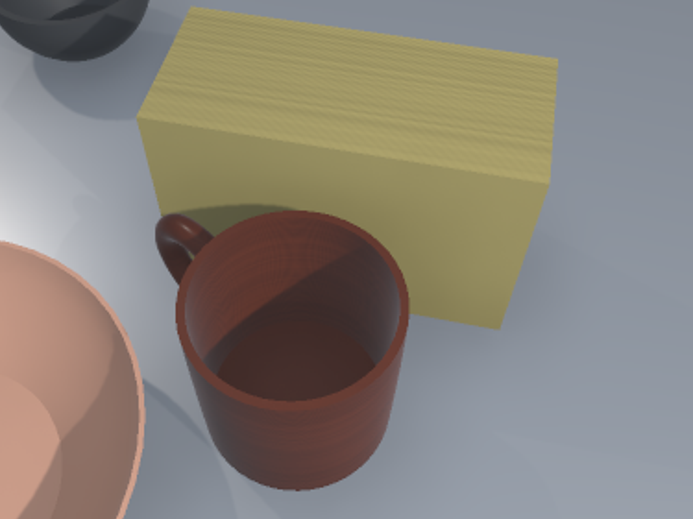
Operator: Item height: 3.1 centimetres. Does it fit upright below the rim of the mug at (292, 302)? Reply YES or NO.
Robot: YES
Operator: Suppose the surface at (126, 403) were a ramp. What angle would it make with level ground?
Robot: 57 degrees
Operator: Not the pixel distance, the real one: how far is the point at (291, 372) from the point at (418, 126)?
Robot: 10.8 centimetres
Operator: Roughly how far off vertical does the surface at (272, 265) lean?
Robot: 1 degree
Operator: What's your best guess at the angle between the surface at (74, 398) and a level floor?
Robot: 41 degrees
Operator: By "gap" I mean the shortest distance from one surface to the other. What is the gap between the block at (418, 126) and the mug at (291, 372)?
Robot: 0.7 centimetres
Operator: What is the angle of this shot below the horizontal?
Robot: 55 degrees
